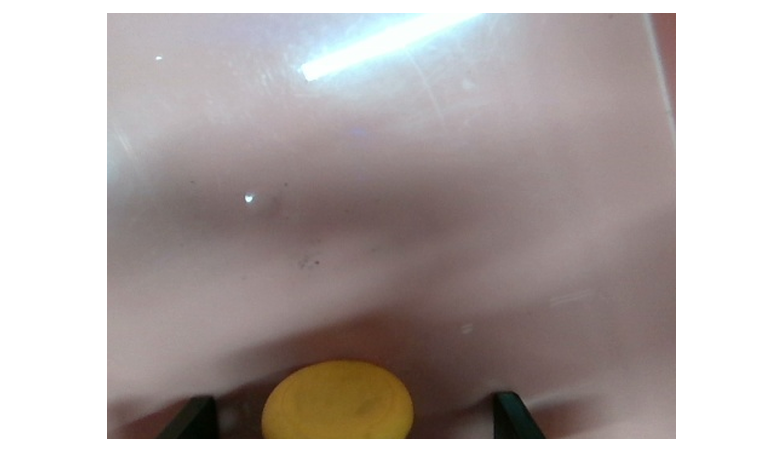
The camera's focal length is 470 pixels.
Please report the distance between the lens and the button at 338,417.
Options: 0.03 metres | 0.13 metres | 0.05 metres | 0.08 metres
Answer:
0.13 metres
